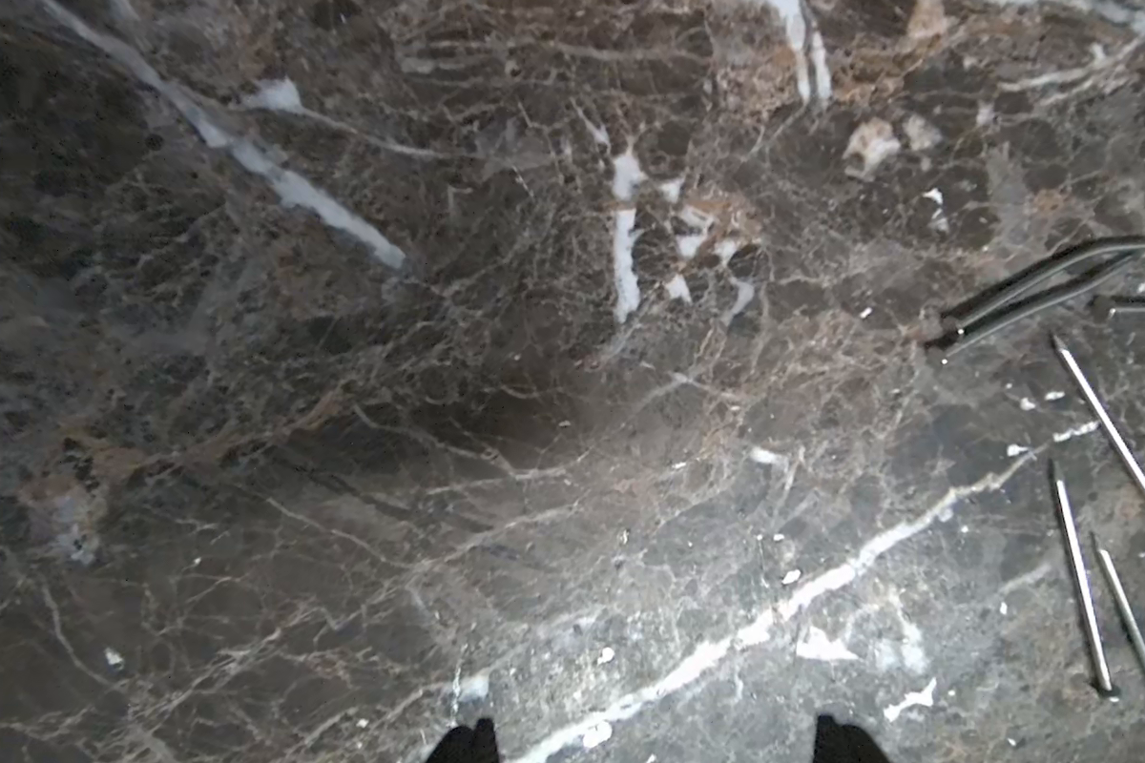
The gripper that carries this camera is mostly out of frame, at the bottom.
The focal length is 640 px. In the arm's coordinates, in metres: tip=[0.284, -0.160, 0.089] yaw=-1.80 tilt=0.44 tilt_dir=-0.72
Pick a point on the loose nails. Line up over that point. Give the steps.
Loose nails: pixel (1113, 435)
Where the gripper would land: (596, 572)
Error right in the picture: about 0.155 m
Error up in the picture: about 0.029 m
Picture right, in the arm's axes = (cos(yaw), sin(yaw)) = (cos(-1.80), sin(-1.80)) = (-0.227, -0.974)
Picture up, in the arm's axes = (-sin(yaw), cos(yaw)) = (0.974, -0.227)
Move = error right * picture right + error up * picture up = 0.155 * (-0.227, -0.974) + 0.029 * (0.974, -0.227) = (-0.007, -0.158) m
Goal = tip + move = (0.284, -0.160) + (-0.007, -0.158) = (0.277, -0.318) m
Length of the move = sqrt((-0.007)^2 + (-0.158)^2) = 0.158 m
Lined up already (within 0.02 m)? 0.158 >= 0.02, so no
